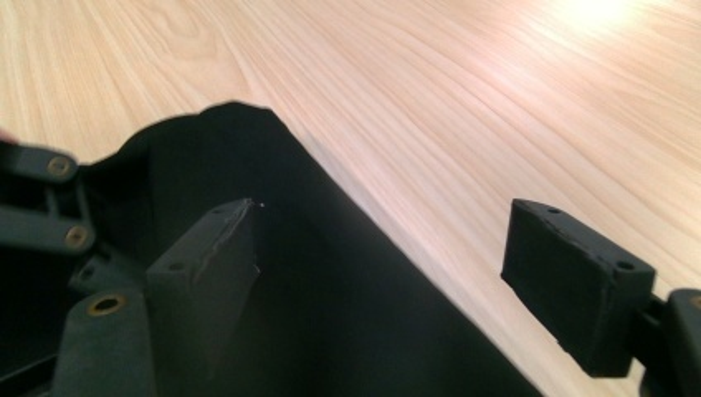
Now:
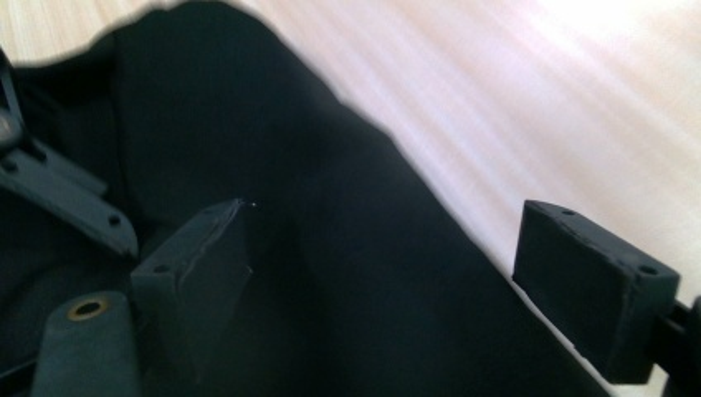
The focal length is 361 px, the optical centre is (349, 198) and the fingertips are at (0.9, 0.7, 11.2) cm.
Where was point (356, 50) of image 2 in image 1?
[354, 131]
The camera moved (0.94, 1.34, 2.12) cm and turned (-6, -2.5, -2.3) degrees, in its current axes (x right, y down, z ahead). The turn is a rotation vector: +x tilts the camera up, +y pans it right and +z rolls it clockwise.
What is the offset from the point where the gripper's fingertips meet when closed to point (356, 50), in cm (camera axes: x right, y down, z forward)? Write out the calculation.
In image 1: (354, 131)
Lens distortion: small
Without the rotation = (354, 131) rotated by (6, 2.5, 2.3) degrees = (374, 91)
Disparity in y = 91 - 50 = 41 px
Pixels from centre = 91 - 198 = -107 px
Depth = (focal length * move down - pixels from centre * move ahead) / disparity = (361 * 1.34 - (-107) * 2.12) / 41 = (483.74 - (-226.84)) / 41 = 710.58 / 41 = 17.3 cm
Right of the camera = (x - centre x) * depth / focal length = (356 - 349) * 17.3 / 361 = 0.3 cm
Down from the camera = (y - centre y) * depth / focal length = (50 - 198) * 17.3 / 361 = -7.1 cm
Offset = (right, down, depth) - fingertips = (0.3, -7.1, 17.3) - (0.9, 0.7, 11.2) = (-0.6, -7.8, 6.1) cm
If I closed now, would that point be between the fingertips? no
